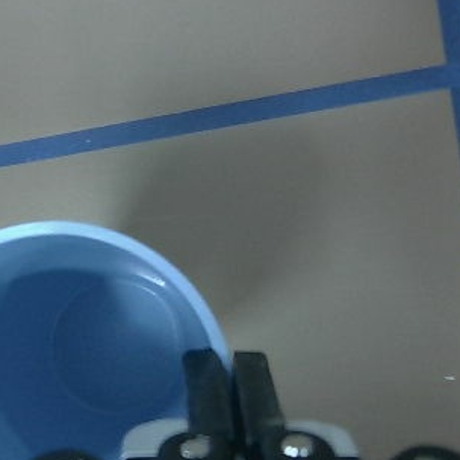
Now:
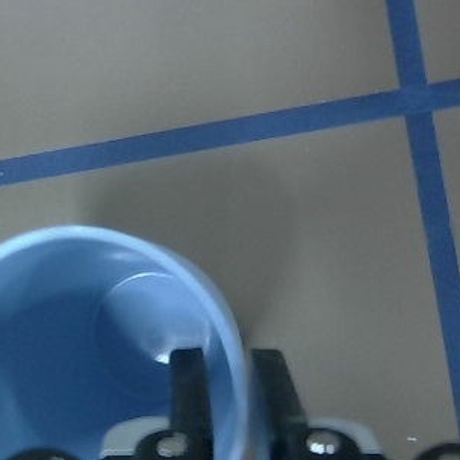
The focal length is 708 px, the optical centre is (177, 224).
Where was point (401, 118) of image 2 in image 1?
[446, 91]
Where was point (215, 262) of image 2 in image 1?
[276, 220]
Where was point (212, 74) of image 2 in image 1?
[275, 52]
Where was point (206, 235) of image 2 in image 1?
[268, 196]
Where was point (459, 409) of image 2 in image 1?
out of view
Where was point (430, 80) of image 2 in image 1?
out of view
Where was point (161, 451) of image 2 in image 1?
on the gripper
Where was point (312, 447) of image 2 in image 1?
on the gripper
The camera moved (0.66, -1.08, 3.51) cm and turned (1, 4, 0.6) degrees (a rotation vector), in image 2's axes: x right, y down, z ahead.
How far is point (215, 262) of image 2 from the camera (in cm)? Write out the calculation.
Same point in image 1: (276, 220)
Lens distortion: small
With the camera's turn undone = (276, 220) rotated by (-1, -4, -0.6) degrees = (226, 232)
Shift in y = 232 − 262 = -30 px
Pixels from centre = 232 − 224 = 8 px
Depth = (focal length × move down − pixels from centre × move ahead) / shift = (708 × (-1.08) − 8 × 3.51) / (-30) = (-764.64 − 28.08) / (-30) = -792.72 / (-30) = 26.4 cm
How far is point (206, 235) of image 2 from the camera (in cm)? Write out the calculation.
Same point in image 1: (268, 196)
Lens distortion: small
With the camera's turn undone = (268, 196) rotated by (-1, -4, -0.6) degrees = (218, 208)
Shift in y = 208 − 235 = -27 px
Pixels from centre = 208 − 224 = -16 px
Depth = (focal length × move down − pixels from centre × move ahead) / shift = (708 × (-1.08) − (-16) × 3.51) / (-27) = (-764.64 − (-56.16)) / (-27) = -708.48 / (-27) = 26.2 cm
